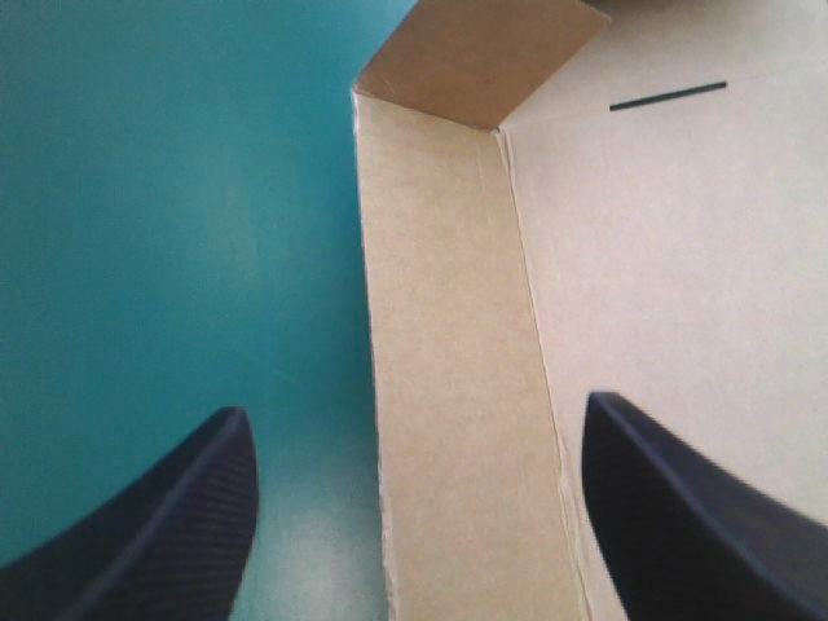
Prompt: In the approach direction, what's the distance between the fingertips and the box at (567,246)?
Response: Approx. 8.7 in.

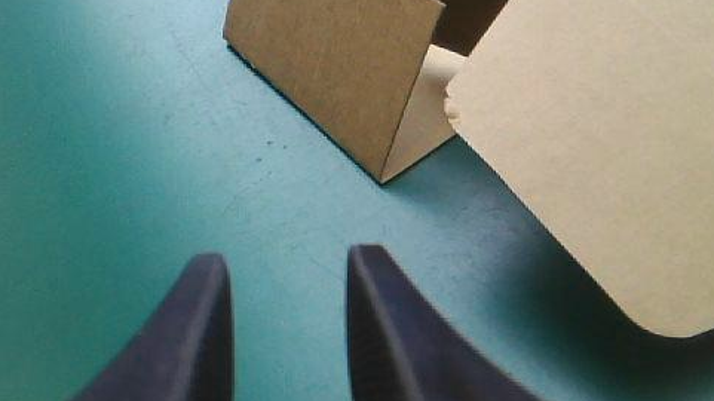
Prompt: In the approach direction, what's the distance between the fingertips and the box at (601,86)?
Response: Approx. 5.3 in.

